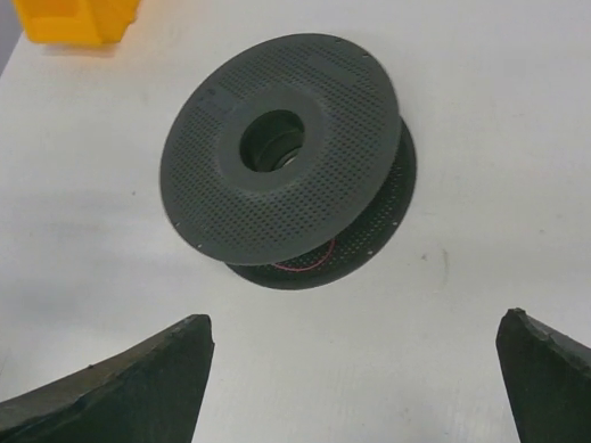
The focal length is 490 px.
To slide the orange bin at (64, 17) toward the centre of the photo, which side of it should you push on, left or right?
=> left
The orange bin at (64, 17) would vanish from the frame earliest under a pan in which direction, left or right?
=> right
